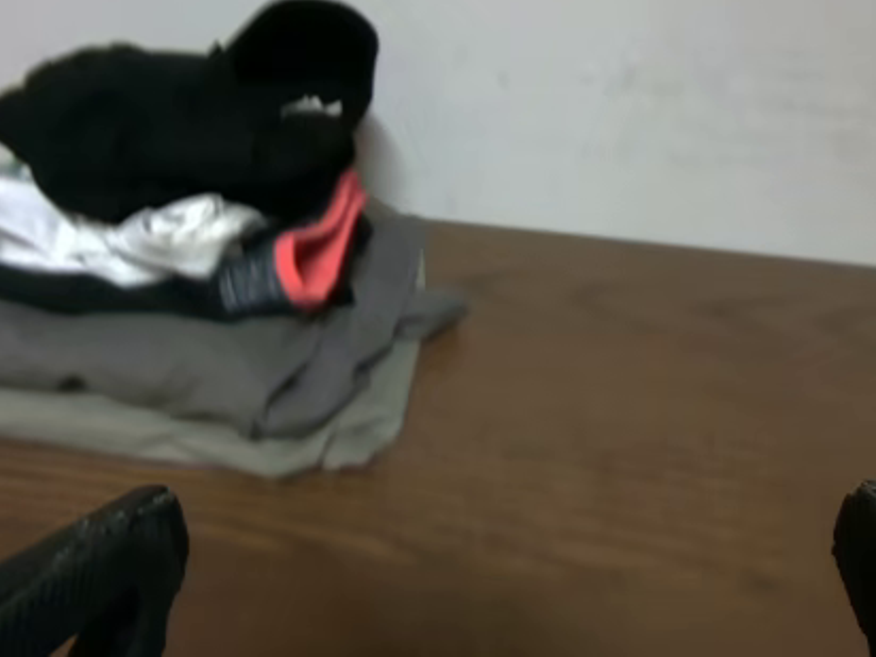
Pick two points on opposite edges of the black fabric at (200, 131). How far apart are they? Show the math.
Real span ≈ 19.8 cm
Opposite edges: (33, 174), (371, 89)
Apparent span = sqrt((371 - 33)^2 + (174 - 89)^2) = 349 px
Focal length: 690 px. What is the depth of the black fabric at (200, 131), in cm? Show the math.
Depth = focal length * real span / apparent span = 690 * 19.8 / 349 = 39.1 cm
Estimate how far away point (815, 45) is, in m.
0.548
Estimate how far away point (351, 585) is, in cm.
31.7
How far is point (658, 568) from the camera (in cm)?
34.3
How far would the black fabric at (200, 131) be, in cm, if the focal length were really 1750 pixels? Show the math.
Depth = focal length * real span / apparent span = 1750 * 19.8 / 349 = 99.3 cm
